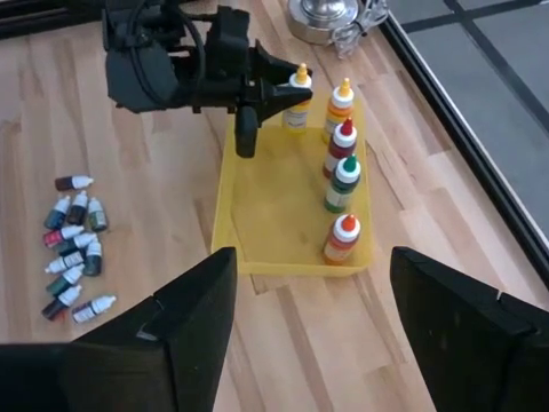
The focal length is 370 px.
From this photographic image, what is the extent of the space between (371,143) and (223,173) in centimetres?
23.3

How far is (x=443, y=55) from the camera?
1814 mm

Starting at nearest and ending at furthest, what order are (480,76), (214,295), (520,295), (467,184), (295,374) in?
(214,295), (295,374), (520,295), (467,184), (480,76)

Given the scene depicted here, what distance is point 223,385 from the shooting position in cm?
42.3

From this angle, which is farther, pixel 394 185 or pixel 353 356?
pixel 394 185

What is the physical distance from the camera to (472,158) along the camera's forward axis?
539 millimetres

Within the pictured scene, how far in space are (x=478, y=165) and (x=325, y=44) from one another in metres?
0.33

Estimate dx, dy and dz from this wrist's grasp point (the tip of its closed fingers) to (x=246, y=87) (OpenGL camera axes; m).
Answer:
(-0.045, 0.151, -0.309)

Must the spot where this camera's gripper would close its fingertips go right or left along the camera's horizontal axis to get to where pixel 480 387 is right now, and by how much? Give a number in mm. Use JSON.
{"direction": "right", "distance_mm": 26}

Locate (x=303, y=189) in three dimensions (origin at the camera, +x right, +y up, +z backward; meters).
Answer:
(0.042, 0.024, -0.530)

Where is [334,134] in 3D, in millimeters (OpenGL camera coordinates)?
(75, 89, -460)

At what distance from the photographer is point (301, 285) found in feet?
1.55

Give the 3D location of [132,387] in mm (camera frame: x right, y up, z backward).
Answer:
(-18, -23, -48)

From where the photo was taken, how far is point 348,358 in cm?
43.4

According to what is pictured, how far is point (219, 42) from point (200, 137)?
21.4 centimetres

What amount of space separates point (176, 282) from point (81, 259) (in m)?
0.45

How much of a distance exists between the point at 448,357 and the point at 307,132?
1.691ft

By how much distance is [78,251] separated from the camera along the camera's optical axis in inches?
18.73

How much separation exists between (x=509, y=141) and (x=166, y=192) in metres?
1.62

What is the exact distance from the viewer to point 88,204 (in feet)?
1.68

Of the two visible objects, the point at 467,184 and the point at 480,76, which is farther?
the point at 480,76

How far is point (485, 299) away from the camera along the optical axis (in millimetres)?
73

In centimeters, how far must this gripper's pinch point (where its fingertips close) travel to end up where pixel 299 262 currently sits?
38.3

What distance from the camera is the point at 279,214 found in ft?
1.69

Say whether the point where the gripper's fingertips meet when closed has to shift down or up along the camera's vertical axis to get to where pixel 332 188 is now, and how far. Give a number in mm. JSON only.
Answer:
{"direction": "up", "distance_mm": 40}

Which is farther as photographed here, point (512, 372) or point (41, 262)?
point (41, 262)

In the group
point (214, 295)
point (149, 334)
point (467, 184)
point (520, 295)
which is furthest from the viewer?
point (467, 184)
